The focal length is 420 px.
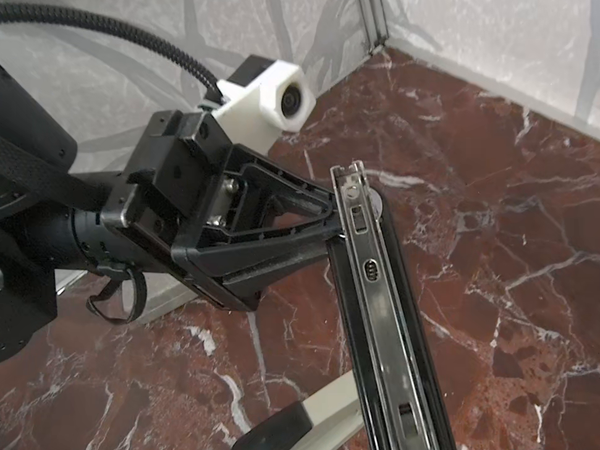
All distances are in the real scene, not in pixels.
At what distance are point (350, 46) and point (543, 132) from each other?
400 mm

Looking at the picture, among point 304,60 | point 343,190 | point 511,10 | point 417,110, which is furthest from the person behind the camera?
point 304,60

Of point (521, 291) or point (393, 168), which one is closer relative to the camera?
point (521, 291)

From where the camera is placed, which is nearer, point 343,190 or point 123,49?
point 343,190

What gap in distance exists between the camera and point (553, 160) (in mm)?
441

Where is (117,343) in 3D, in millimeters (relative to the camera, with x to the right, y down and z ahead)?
(-205, 130, 527)

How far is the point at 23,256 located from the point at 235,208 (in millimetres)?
134

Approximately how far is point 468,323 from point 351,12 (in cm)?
55.5

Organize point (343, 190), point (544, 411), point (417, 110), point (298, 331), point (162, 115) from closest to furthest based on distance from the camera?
point (343, 190), point (162, 115), point (544, 411), point (298, 331), point (417, 110)

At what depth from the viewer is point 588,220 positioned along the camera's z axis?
0.384 metres

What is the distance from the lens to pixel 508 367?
1.112 ft

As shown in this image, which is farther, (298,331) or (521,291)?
(298,331)

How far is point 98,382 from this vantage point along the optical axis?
50.5 cm

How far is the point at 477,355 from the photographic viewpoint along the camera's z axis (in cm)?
35.5

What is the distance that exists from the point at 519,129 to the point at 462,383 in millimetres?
309

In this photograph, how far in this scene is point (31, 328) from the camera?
0.272 meters

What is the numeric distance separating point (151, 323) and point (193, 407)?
0.413 ft

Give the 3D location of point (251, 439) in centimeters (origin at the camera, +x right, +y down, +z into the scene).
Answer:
(-3.4, 15.3, 32.6)

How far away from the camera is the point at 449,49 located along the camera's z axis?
2.059 feet

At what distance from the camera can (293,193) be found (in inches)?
8.84

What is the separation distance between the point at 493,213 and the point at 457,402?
0.197 metres

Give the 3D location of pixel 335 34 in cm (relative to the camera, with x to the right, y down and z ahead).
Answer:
(6.7, -30.7, 72.8)

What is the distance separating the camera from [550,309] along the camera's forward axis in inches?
13.81
